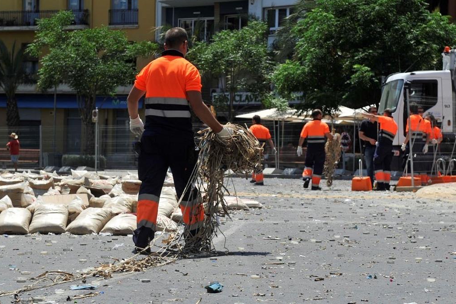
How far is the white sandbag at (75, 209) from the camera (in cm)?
1023.0
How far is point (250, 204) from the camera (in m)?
13.516
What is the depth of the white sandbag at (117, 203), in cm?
1054.7
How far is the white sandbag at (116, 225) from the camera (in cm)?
954.7
